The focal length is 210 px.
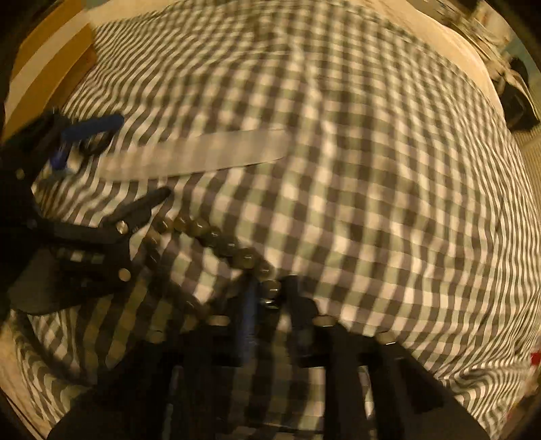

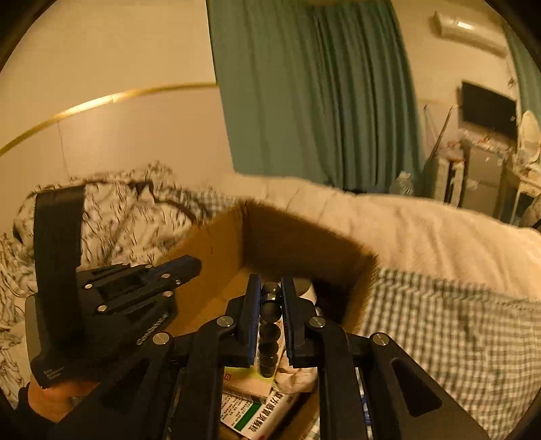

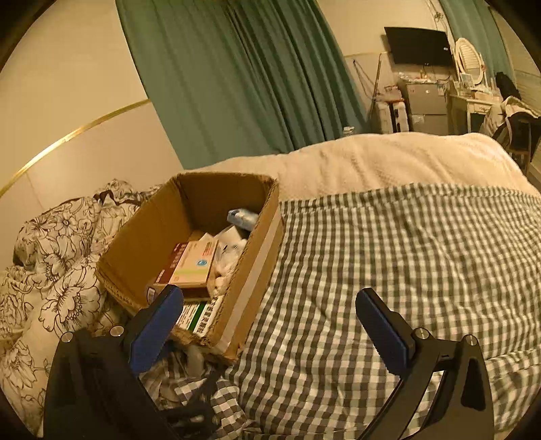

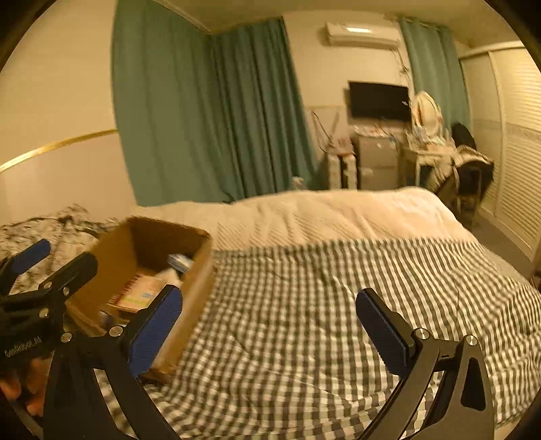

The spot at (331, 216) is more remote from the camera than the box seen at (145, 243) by 4.4 inches.
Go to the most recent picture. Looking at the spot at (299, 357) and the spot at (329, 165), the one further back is the spot at (329, 165).
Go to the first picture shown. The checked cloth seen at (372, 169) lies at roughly 4.6 inches from the camera.
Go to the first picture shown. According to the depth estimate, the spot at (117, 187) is 4.9 inches from the camera.
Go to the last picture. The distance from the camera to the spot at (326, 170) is 80.5 inches.
